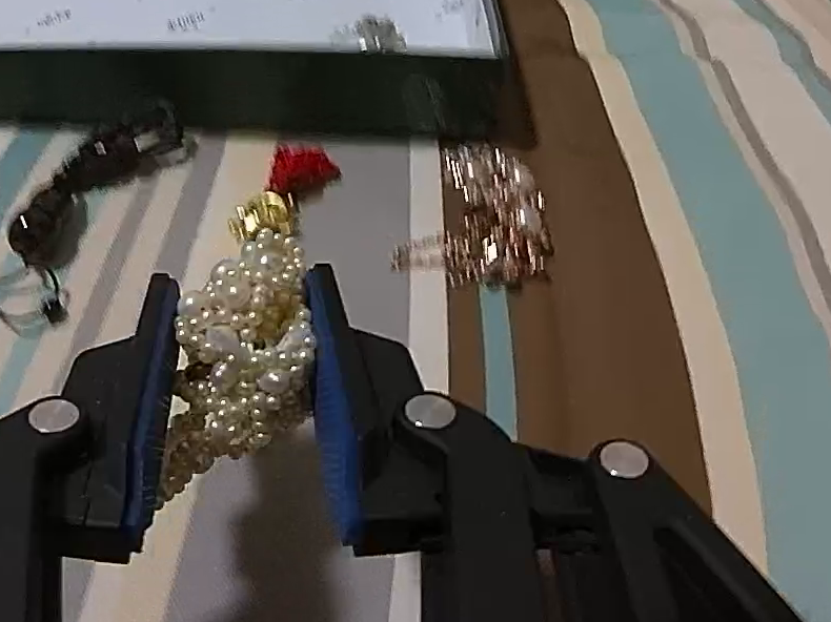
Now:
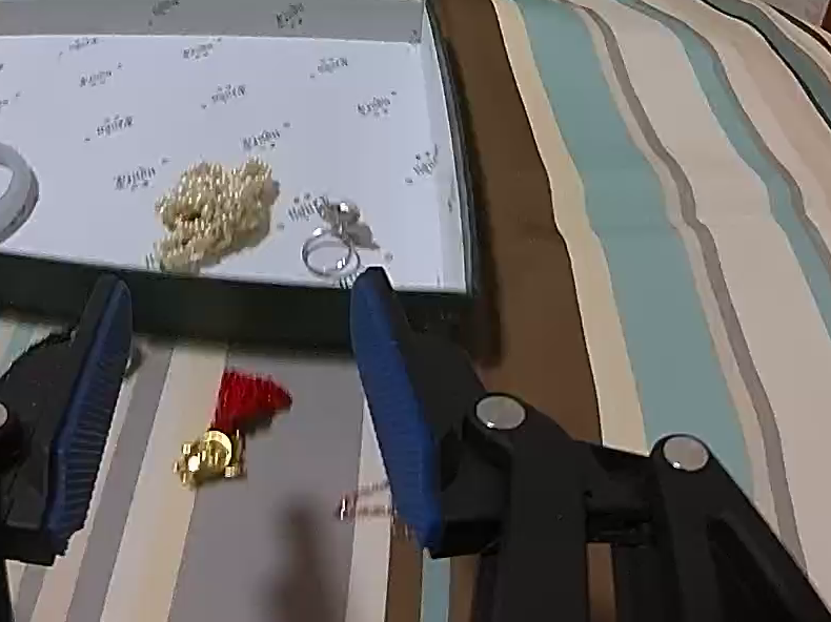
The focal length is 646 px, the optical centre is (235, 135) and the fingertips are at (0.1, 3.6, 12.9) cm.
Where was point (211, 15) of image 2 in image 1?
out of view
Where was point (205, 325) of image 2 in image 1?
[256, 116]
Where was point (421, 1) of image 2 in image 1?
out of view
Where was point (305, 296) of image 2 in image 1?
[348, 68]
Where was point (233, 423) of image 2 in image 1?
[286, 185]
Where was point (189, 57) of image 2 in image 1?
out of view
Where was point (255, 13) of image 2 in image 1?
out of view
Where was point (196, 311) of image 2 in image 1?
[246, 103]
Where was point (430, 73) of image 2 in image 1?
out of view
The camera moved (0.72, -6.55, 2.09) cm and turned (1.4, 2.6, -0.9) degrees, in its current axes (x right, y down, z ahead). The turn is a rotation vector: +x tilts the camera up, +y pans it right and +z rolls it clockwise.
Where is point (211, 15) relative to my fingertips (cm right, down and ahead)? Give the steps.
In image 1: out of view, so can't triangulate
Depth ≈ 37.0 cm
Right of the camera = (x - centre x) × depth / focal length = (211 - 235) × 37.0 / 646 = -1.4 cm
Down from the camera = (y - centre y) × depth / focal length = (15 - 135) × 37.0 / 646 = -6.9 cm
Offset = (right, down, depth) - fingertips = (-1.4, -6.9, 37.0) - (0.1, 3.6, 12.9) = (-1.5, -10.5, 24.1) cm
Between the fingers? no
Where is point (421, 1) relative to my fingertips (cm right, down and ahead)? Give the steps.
In image 1: out of view, so can't triangulate
Depth ≈ 34.2 cm
Right of the camera ≈ 10.3 cm
Down from the camera ≈ -7.4 cm
Offset = (right, down, depth) - fingertips = (10.3, -7.4, 34.2) - (0.1, 3.6, 12.9) = (10.2, -11.0, 21.3) cm
Between the fingers? no
